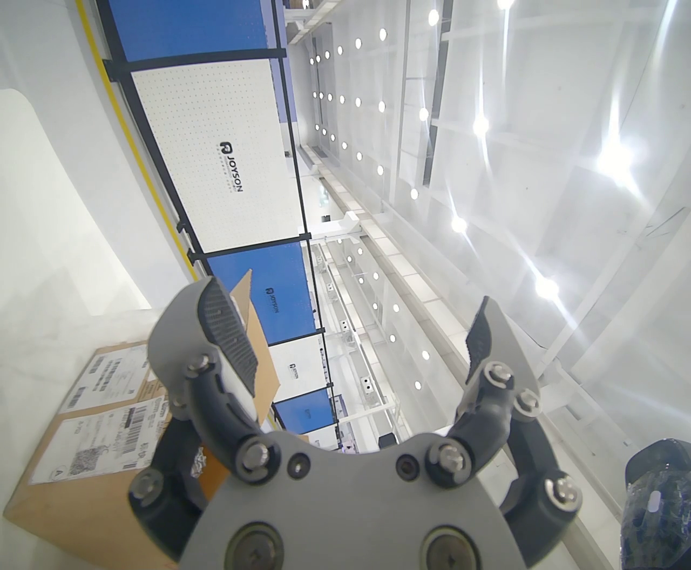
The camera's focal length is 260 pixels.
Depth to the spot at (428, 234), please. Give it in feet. 23 ft
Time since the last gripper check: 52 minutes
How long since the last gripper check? It has been 52 minutes since the last gripper check.
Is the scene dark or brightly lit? It is brightly lit, with many glaring ceiling lights.
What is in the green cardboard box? The cardboard box is brown, not green, and its contents can't be made out clearly.
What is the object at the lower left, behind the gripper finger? It is an open cardboard box with white printed labels.
